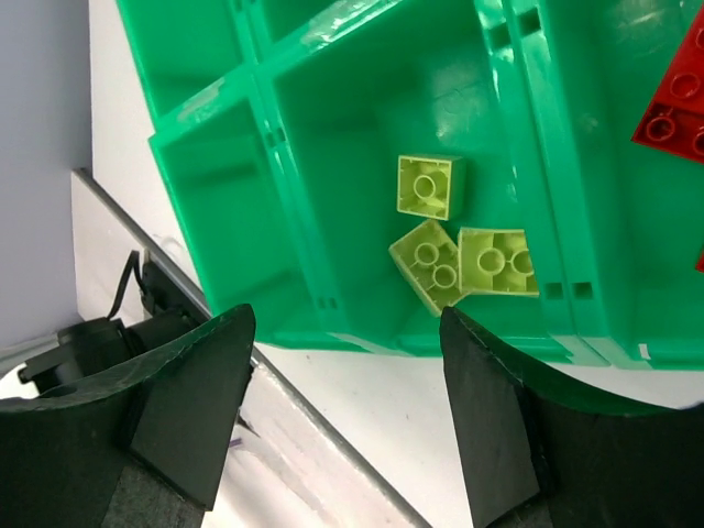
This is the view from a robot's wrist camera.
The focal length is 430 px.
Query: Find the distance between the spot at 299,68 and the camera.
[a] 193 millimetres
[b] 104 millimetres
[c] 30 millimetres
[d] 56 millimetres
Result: [a]
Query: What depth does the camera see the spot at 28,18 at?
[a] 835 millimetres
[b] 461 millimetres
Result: [b]
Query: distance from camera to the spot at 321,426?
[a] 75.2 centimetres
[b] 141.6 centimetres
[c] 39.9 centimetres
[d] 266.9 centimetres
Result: [c]
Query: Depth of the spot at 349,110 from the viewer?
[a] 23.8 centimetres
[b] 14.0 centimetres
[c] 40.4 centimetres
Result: [a]
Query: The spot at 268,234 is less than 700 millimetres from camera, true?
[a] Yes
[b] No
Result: [a]
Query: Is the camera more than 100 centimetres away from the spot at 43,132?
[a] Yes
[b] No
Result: [b]
